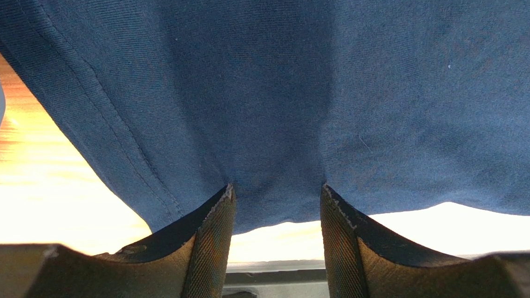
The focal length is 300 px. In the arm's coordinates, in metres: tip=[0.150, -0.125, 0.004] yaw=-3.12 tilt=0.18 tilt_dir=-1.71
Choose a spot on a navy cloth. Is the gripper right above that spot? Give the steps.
Navy cloth: at (380, 89)
Spot straight below the gripper: (276, 189)
Offset right in the picture ≈ 0.040 m
Offset up in the picture ≈ 0.055 m
Picture right, in the arm's axes = (cos(yaw), sin(yaw)) = (cos(-3.12), sin(-3.12)) = (-1.000, -0.022)
Picture up, in the arm's axes = (-sin(yaw), cos(yaw)) = (0.022, -1.000)
Move = offset right · picture right + offset up · picture up = 0.040 · (-1.000, -0.022) + 0.055 · (0.022, -1.000) = (-0.039, -0.056) m
New position = tip + move = (0.150, -0.125) + (-0.039, -0.056) = (0.111, -0.181) m
Distance to move = √((-0.039)² + (-0.056)²) = 0.068 m
Lined up (within 0.02 m)? 0.068 ≥ 0.02, so no
